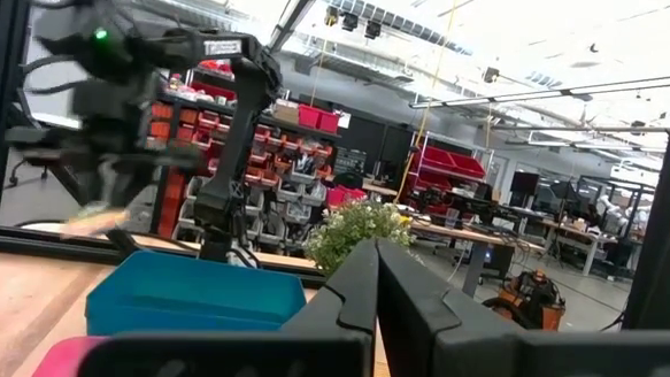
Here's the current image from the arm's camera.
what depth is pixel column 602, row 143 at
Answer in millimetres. I'd say 4759 millimetres.
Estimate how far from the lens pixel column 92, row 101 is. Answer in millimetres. Close to 361 millimetres.
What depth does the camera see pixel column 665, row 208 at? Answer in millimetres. It's about 2132 millimetres away.
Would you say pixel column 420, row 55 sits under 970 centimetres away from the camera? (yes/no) Yes
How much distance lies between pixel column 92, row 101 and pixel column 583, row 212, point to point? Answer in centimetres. Close to 556.2 centimetres.
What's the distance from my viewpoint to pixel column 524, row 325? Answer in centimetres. 245.7 centimetres from the camera.
